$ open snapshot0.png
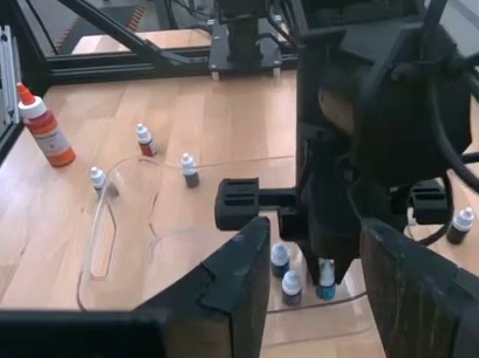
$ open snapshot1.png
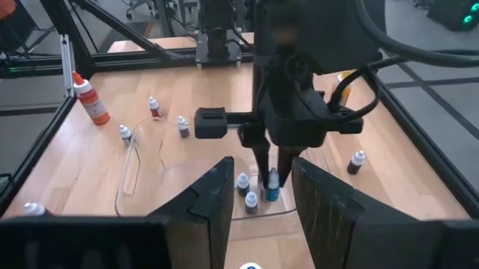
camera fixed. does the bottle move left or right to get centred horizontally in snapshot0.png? right
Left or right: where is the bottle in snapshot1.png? left
